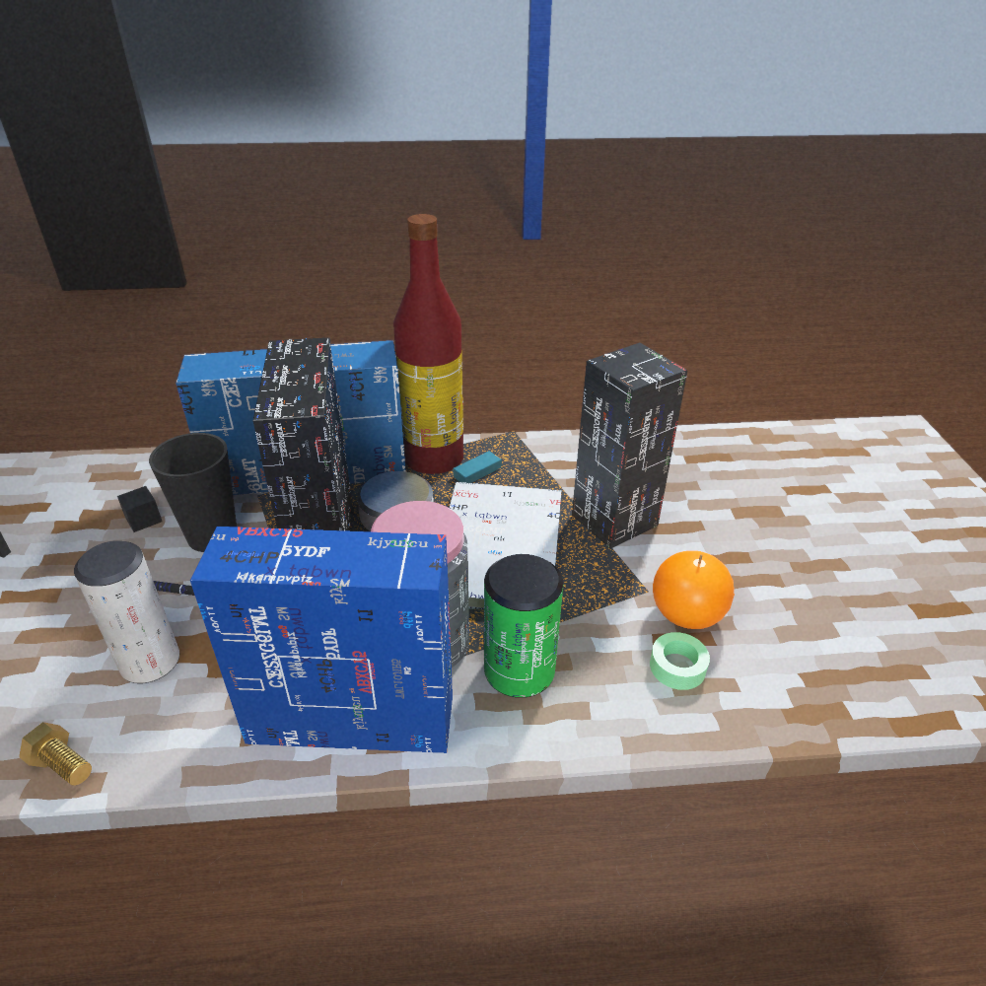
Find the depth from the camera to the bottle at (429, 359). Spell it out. Eighty-five centimetres
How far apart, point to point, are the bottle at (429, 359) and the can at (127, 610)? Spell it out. Forty centimetres
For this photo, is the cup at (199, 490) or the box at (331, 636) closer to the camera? The box
